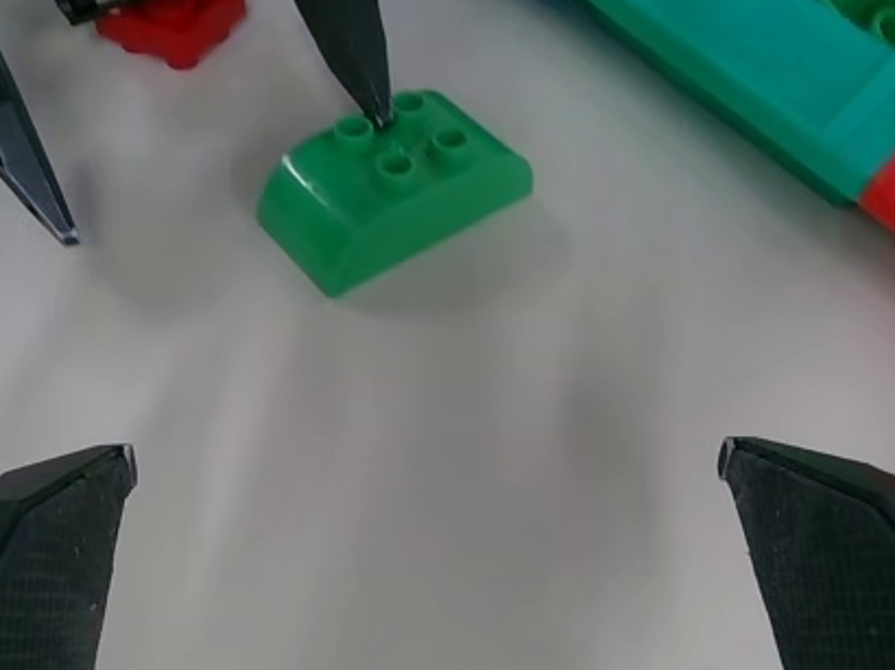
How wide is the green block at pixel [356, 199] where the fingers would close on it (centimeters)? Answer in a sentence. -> The estimated width of the green block at pixel [356, 199] is 3.6 centimetres.
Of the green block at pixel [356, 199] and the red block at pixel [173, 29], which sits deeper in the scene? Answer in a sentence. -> Of the green block at pixel [356, 199] and the red block at pixel [173, 29], the camera is farther from the red block.
